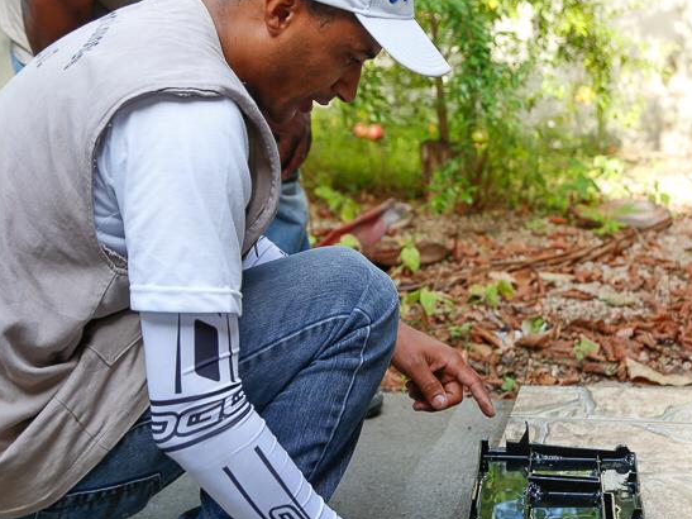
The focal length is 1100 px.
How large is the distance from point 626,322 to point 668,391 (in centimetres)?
72

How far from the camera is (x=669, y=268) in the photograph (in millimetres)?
4367

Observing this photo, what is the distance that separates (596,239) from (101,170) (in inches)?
136

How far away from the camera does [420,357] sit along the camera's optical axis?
2.27 metres

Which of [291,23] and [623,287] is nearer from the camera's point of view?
[291,23]

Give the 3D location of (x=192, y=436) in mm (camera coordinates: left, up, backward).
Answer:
(226, -260, -1624)

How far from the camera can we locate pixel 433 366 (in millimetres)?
2295

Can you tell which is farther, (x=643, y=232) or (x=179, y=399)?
(x=643, y=232)

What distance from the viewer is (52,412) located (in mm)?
1788

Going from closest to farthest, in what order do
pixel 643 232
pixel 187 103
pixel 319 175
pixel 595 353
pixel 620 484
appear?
pixel 187 103 → pixel 620 484 → pixel 595 353 → pixel 643 232 → pixel 319 175

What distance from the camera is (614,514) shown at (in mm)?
1975

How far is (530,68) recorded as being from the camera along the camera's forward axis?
4.91 meters

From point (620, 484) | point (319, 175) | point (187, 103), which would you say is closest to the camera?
point (187, 103)

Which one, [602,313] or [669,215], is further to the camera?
[669,215]

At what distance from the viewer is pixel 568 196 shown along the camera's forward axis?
5.25 metres

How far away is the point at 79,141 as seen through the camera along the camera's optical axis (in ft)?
5.40

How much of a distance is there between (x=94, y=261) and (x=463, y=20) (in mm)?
3024

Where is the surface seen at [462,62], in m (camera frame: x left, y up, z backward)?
(-0.49, 0.83, -4.67)

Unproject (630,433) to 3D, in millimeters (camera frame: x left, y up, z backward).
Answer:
(-749, -458, -2885)

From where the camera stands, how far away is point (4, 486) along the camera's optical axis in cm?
182

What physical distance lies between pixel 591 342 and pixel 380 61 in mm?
2208

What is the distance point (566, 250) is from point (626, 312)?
0.71m

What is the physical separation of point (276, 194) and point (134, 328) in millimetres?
330
